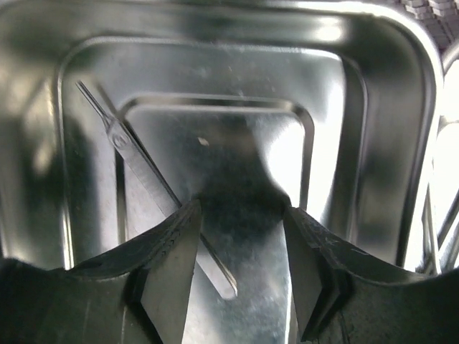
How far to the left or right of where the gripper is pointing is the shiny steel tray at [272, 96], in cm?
right 1.3 cm

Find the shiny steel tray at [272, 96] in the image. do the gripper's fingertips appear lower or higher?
lower

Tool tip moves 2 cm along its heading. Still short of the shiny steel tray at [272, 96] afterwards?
yes

